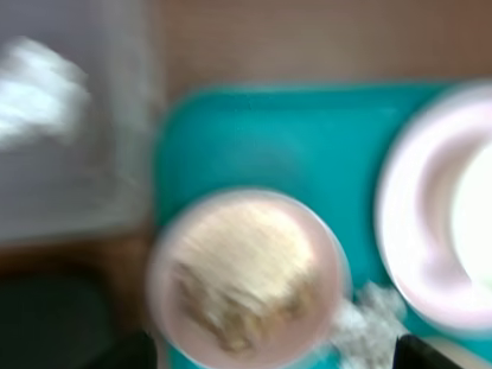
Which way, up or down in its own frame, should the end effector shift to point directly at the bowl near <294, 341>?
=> Down
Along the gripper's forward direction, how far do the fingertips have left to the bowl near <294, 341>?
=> 12.6 cm
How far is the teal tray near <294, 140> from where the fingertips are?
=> 20.2 cm
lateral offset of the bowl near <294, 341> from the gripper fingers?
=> Right by 1.3 cm
